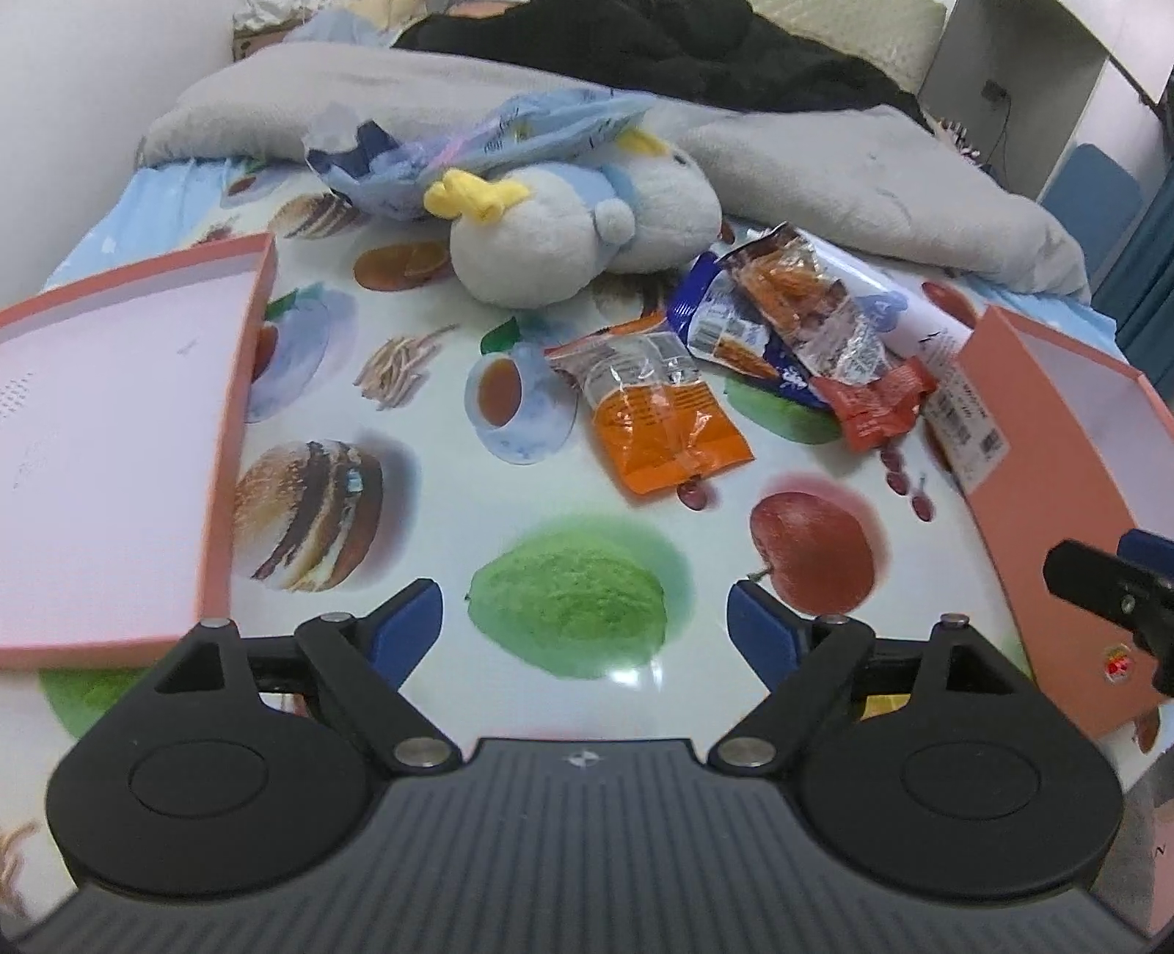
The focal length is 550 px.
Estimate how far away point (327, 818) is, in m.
0.04
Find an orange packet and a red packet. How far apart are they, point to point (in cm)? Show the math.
Orange packet: pixel (665, 419), depth ≈ 31.2 cm
Red packet: pixel (877, 401), depth ≈ 36.9 cm
Offset across the image ≈ 17.4 cm
Depth offset = 36.9 − 31.2 = 5.7 cm
Distance = √(offset across the image² + depth offset²) = √(17.4² + 5.7²) = 18.3 cm
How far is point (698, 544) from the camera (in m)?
0.28
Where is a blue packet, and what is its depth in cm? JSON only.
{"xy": [723, 331], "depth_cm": 36.8}
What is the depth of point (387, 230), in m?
0.41
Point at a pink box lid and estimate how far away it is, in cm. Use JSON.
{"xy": [221, 441], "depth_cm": 22.2}
